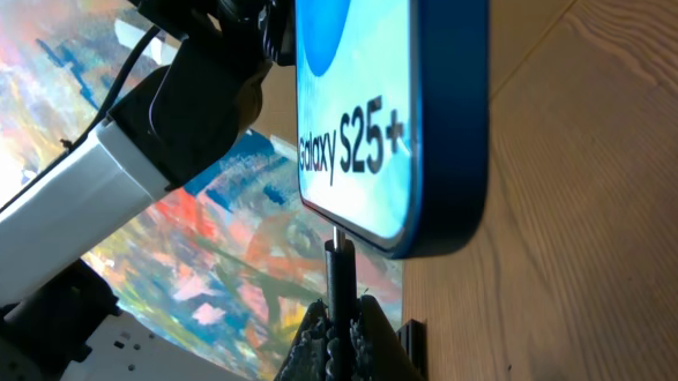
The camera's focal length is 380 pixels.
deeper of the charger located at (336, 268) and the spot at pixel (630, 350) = the spot at pixel (630, 350)
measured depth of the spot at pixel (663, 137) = 33 centimeters
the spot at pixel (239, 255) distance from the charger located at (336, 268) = 104 centimeters
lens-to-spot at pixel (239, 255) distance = 107 centimeters
